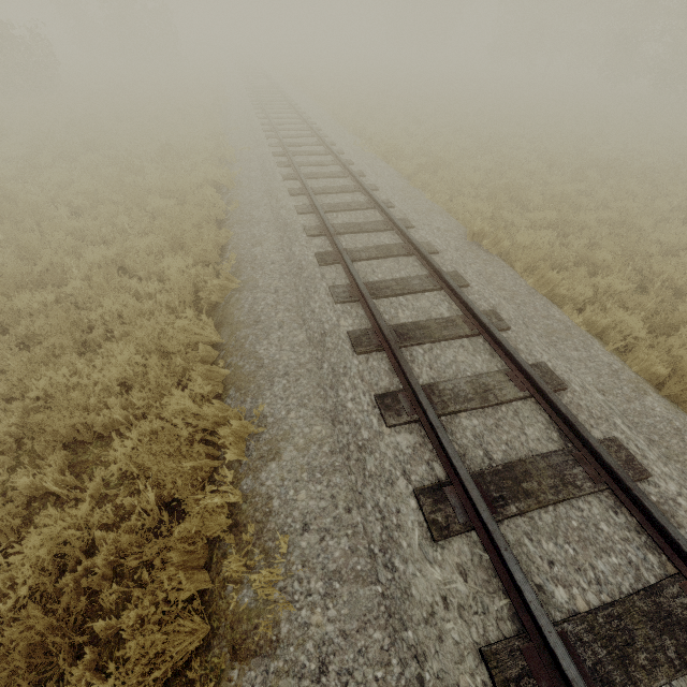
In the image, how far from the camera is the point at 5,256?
23.5 feet

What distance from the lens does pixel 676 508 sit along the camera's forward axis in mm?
3402

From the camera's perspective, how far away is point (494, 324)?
5332 mm

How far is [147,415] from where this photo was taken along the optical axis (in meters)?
4.36

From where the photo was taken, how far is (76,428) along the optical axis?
13.8ft

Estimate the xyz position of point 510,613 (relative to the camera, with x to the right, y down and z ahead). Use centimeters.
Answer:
(133, 215, 274)

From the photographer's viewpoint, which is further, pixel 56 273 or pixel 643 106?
pixel 643 106

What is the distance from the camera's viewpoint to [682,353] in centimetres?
523

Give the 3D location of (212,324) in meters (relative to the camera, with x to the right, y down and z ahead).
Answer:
(-2.13, -0.30, 5.55)

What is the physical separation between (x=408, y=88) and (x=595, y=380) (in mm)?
29071

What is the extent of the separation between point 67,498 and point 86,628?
1431 millimetres

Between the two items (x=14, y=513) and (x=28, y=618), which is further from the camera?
(x=14, y=513)

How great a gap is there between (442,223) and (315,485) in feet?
23.6

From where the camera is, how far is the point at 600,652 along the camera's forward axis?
8.33ft

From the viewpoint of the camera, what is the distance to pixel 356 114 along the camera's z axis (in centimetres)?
1894

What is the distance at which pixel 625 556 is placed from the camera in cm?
307

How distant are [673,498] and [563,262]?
5.91 meters

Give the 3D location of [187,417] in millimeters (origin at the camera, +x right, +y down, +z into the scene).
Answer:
(-1970, 927, 4332)

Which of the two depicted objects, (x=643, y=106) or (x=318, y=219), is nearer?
(x=318, y=219)

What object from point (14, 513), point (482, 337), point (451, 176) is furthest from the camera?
point (451, 176)

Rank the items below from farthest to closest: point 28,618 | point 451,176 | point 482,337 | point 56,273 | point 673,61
point 673,61
point 451,176
point 56,273
point 482,337
point 28,618
